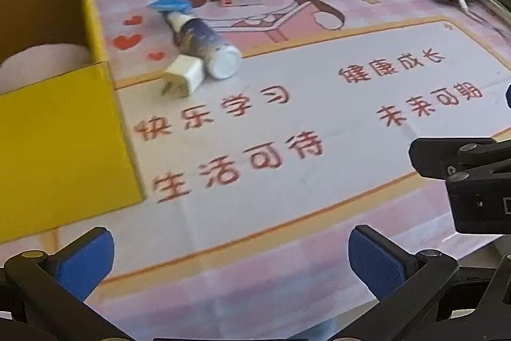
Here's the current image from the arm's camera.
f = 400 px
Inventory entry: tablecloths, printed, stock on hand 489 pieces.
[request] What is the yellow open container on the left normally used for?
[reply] It is normally used for holding or storing things.
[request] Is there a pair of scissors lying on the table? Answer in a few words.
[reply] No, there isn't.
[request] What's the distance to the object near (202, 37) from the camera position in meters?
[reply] Around 0.370m
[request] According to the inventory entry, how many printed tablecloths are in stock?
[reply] The entry lists 489 pieces in stock.
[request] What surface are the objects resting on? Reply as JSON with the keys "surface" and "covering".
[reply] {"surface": "table", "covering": "pink and white tablecloth with red Chinese writing"}
